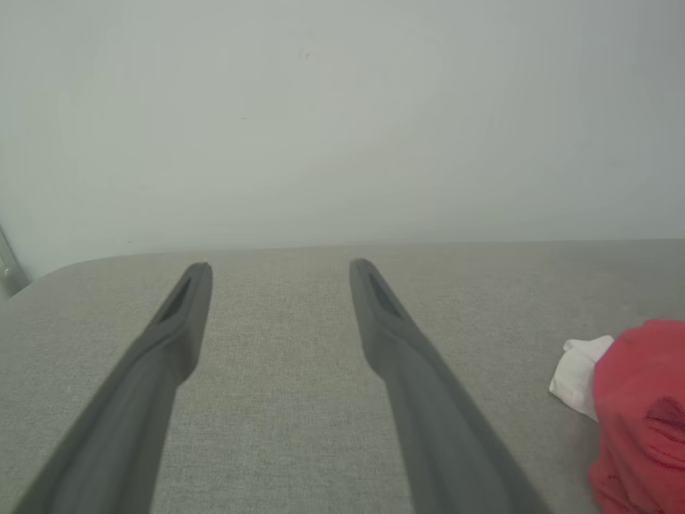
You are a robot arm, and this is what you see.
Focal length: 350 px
Query: Tell me the distance from the viewpoint to the spot at pixel column 455, row 178.
Result: 65cm
Query: Between the spot at pixel column 315, row 466 and the spot at pixel column 224, row 98, how much farther out is the latter?
Result: 33cm
Query: I need to know which of the spot at pixel column 123, row 308 and the spot at pixel column 632, row 400 is farther from the camera.
Result: the spot at pixel column 123, row 308
Query: Is the spot at pixel column 485, row 283 set back farther from the camera than the spot at pixel column 6, row 261? Reply YES or NO.
Result: NO
Query: How far is the spot at pixel column 485, row 283 to the spot at pixel column 123, row 308?
Result: 40cm
